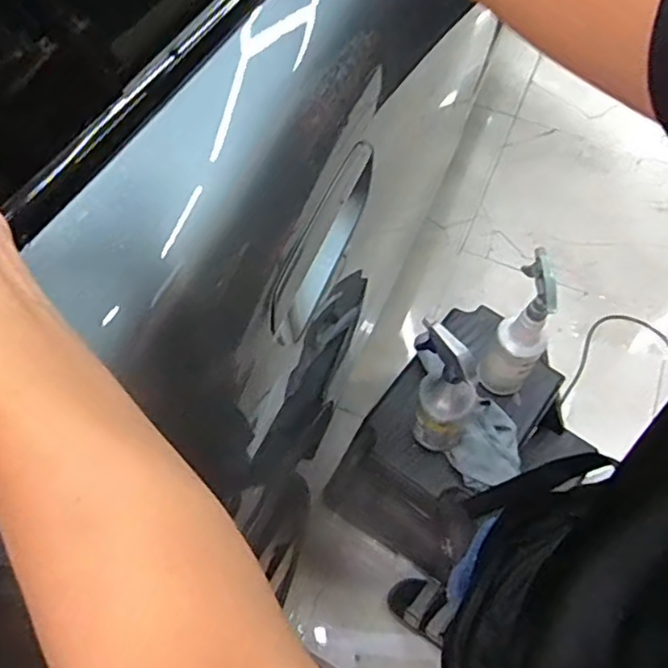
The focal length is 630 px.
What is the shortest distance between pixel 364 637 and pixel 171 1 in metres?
1.294

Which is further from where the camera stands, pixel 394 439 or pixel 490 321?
pixel 490 321

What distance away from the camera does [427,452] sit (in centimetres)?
110.1

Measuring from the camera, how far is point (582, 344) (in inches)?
68.08

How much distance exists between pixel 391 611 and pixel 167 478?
126.9 centimetres

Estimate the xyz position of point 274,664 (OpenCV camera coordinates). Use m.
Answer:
(-0.019, 0.107, 0.204)

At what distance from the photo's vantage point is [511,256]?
1896 mm

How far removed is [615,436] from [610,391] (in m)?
0.122

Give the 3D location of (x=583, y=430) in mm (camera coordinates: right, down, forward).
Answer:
(648, 250, 1628)

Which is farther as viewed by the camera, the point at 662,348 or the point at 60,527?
the point at 662,348

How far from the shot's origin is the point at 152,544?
0.210 m

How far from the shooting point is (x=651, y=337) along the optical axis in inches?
68.56

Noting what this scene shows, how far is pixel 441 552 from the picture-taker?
3.977ft

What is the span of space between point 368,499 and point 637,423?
81.1cm

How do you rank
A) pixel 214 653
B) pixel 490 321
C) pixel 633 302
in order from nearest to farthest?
pixel 214 653 < pixel 490 321 < pixel 633 302

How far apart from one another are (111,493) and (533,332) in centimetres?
91.0

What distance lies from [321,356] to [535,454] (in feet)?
1.614

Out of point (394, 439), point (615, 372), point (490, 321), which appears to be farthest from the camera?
point (615, 372)

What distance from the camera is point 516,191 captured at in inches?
80.36

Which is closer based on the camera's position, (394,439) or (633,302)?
(394,439)

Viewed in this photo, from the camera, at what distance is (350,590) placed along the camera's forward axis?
141.8 centimetres

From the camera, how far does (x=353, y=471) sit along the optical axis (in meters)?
1.213

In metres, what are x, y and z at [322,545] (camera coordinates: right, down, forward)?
(-0.027, 0.495, 1.464)
